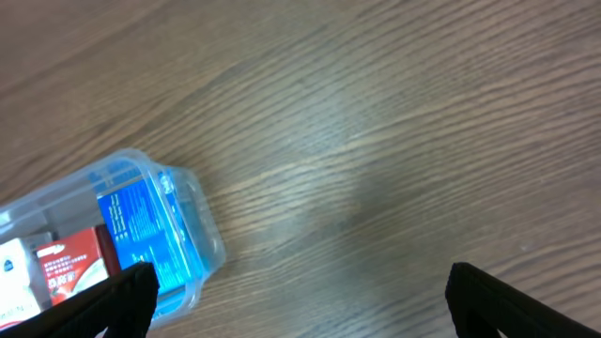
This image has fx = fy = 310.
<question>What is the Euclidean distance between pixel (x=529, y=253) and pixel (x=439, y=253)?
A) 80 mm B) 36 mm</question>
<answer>A</answer>
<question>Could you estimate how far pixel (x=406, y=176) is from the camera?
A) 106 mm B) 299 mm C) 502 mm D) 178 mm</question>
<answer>B</answer>
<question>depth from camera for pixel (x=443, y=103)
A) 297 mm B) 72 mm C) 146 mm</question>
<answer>A</answer>
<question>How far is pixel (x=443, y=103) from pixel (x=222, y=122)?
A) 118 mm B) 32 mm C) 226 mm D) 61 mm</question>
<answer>C</answer>
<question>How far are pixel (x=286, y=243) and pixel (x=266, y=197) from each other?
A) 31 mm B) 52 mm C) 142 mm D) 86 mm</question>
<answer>B</answer>
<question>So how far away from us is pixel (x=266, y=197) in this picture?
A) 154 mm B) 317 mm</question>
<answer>B</answer>
